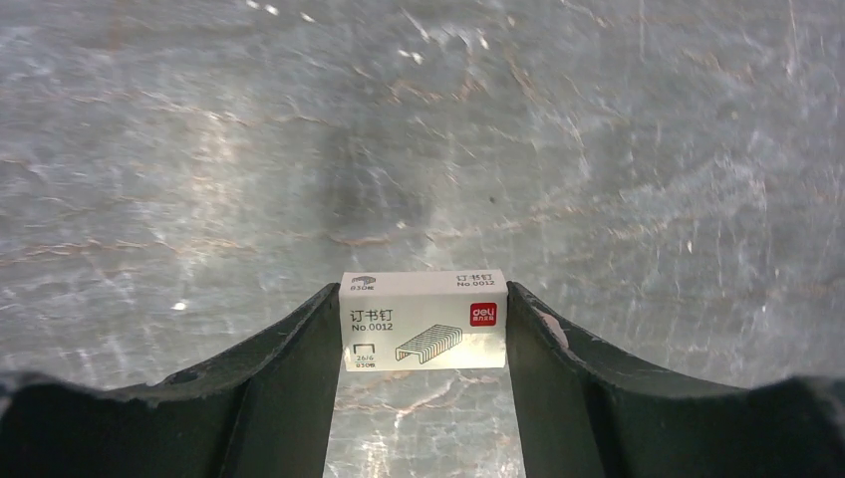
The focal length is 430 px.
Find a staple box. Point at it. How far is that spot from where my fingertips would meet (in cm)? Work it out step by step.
Where the fingertips would meet: pixel (423, 294), depth ≈ 14.9 cm
Staple box: pixel (423, 319), depth ≈ 14.0 cm
Forward = object depth − fingertip depth = 14.0 − 14.9 = -0.9 cm
Right of the fingertips ≈ 0.0 cm
Down from the fingertips ≈ 0.7 cm
Total distance = √(forward² + right² + down²) = √((-0.9)² + 0.0² + 0.7²) = 1.1 cm
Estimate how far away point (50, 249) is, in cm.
17.3
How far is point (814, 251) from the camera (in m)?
0.27
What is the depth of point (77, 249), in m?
0.17
